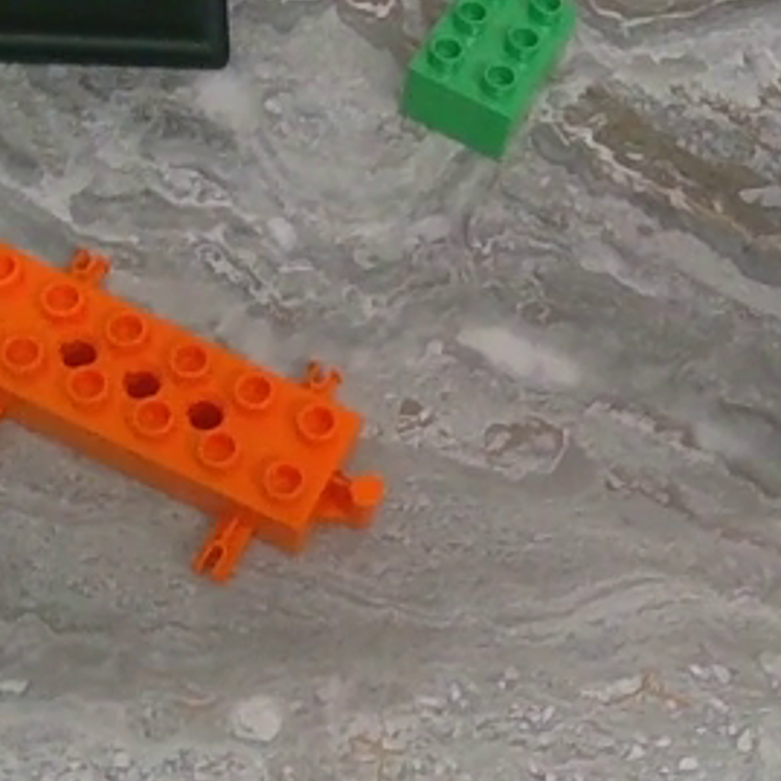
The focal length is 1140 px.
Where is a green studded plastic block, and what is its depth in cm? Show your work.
Position in the image: (495, 45)
Edge pixels: (435, 27), (539, 86)
Span in the image = sqrt((539 - 435)^2 + (86 - 27)^2) = 120 px
Real span ≈ 3.3 cm
Distance = focal length * real span / span in the image = 1140 * 3.3 / 120 = 31.4 cm
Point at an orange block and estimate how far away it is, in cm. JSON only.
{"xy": [50, 352], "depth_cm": 25.5}
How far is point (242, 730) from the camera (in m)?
0.251
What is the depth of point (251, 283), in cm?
29.4
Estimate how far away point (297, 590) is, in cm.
26.5
